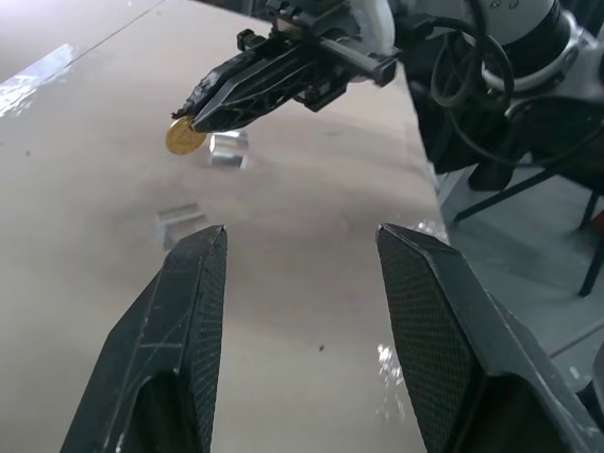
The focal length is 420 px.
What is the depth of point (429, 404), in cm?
7.2
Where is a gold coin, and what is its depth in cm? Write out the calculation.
Position in the image: (182, 139)
Endpoints: (169, 150), (193, 129)
Apparent size = sqrt((193 - 169)^2 + (150 - 129)^2) = 32 px
Actual size: about 1.7 cm
Depth = focal length * actual size / apparent size = 420 * 1.7 / 32 = 22.3 cm
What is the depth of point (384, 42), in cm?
22.1
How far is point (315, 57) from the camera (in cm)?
22.6
